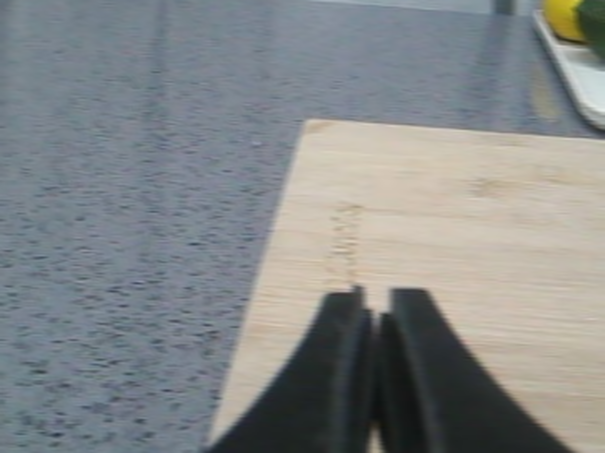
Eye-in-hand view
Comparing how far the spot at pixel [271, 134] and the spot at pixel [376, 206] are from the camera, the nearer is the spot at pixel [376, 206].
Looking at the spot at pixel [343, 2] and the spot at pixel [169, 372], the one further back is the spot at pixel [343, 2].
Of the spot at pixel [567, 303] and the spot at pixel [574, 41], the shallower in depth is the spot at pixel [567, 303].
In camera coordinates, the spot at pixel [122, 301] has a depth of 268 millimetres.
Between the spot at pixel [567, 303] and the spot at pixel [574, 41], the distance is 372 millimetres.
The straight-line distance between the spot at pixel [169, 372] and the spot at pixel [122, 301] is 42 millimetres.
